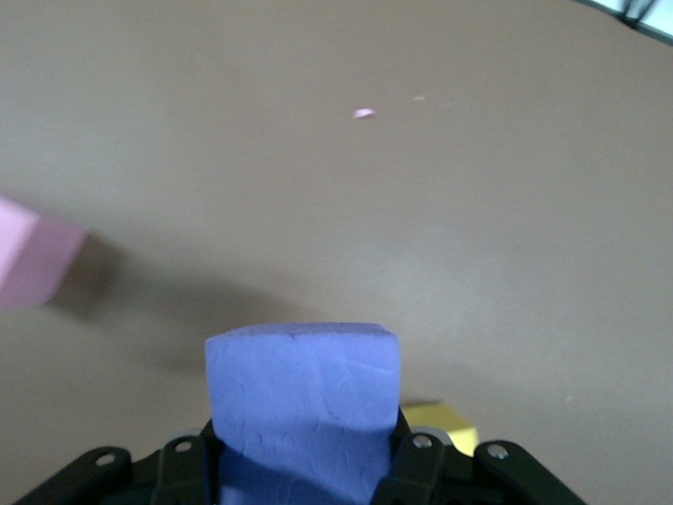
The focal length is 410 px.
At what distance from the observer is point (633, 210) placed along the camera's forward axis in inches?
12.84

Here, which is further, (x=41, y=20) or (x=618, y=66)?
(x=618, y=66)

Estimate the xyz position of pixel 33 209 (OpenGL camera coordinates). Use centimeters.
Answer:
(-22.1, 3.2, -29.1)

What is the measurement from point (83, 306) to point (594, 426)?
15.47 inches

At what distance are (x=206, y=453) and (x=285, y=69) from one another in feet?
0.92

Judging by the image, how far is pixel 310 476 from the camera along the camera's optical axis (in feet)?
0.38

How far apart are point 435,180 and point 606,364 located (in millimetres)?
197

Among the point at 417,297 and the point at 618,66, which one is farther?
the point at 618,66

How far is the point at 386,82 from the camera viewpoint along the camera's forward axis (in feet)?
1.04

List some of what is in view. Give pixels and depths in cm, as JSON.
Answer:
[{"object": "purple block", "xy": [306, 405], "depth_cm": 11.5}]

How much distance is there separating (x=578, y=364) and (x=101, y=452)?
0.33 meters

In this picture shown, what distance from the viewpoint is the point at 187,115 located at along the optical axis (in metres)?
0.30

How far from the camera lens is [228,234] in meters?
0.30

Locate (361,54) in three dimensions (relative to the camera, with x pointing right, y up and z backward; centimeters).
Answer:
(1.7, 15.6, -31.7)

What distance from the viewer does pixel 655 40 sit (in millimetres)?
337

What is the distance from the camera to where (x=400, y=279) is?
307 millimetres

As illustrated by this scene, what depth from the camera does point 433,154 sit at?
12.44 inches

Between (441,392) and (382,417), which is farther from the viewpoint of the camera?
(441,392)
